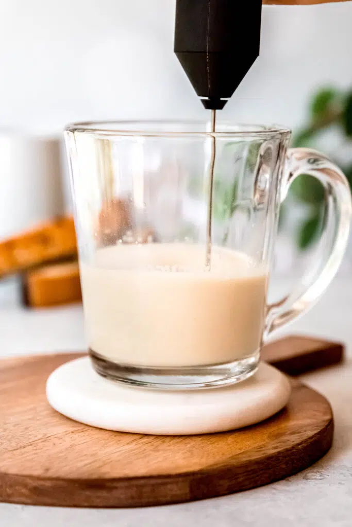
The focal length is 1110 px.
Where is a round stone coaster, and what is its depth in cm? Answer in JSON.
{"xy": [164, 405], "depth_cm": 43.2}
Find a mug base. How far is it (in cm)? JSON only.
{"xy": [176, 373], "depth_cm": 44.3}
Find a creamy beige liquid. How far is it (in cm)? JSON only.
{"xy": [173, 305], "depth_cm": 43.5}
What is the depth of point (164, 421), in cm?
42.9
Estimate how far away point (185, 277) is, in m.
0.433
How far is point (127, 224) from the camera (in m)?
0.442
